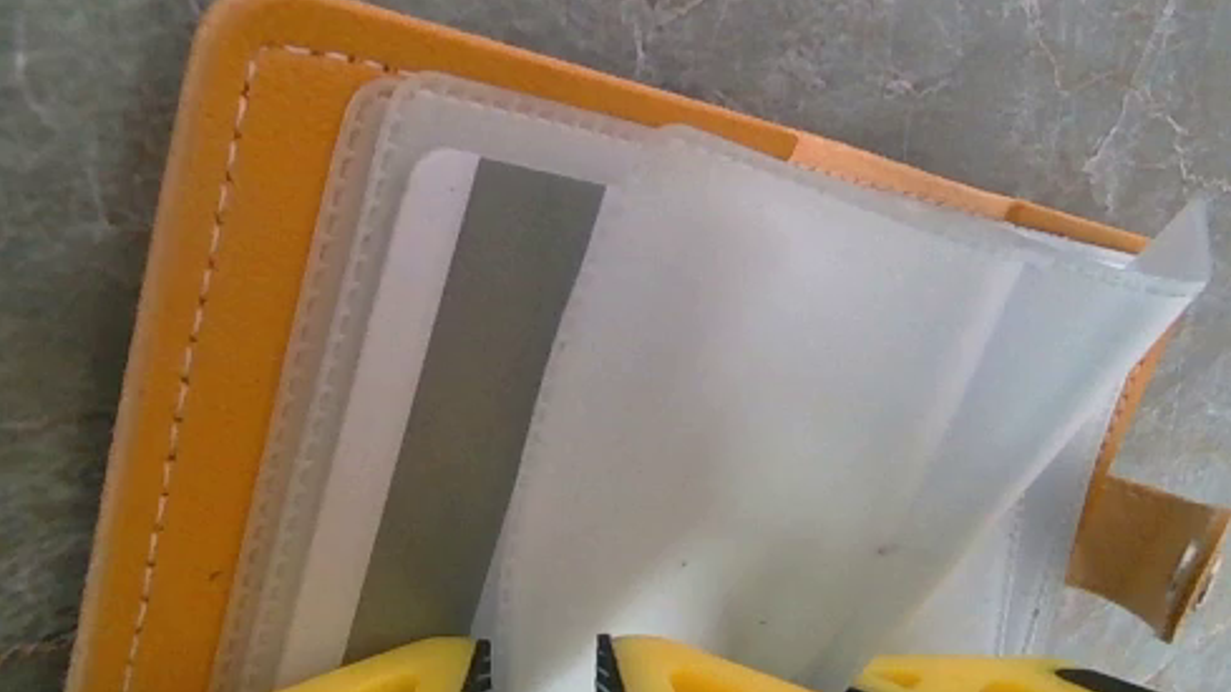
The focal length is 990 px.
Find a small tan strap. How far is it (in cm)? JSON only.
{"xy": [1149, 549], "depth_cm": 15.3}
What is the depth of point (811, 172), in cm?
10.1
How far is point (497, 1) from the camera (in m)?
0.08
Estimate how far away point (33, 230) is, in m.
0.07
